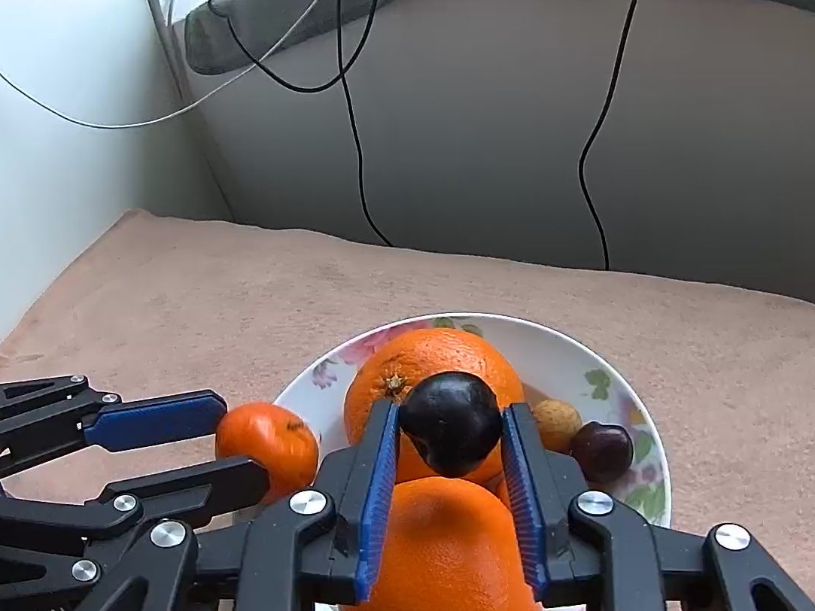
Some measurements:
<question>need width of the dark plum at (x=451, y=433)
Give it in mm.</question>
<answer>24</answer>
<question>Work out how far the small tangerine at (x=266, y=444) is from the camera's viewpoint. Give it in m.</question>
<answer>0.14</answer>
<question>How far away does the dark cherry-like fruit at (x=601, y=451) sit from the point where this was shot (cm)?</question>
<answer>16</answer>
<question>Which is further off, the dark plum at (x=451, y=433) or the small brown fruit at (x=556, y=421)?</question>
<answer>small brown fruit</answer>
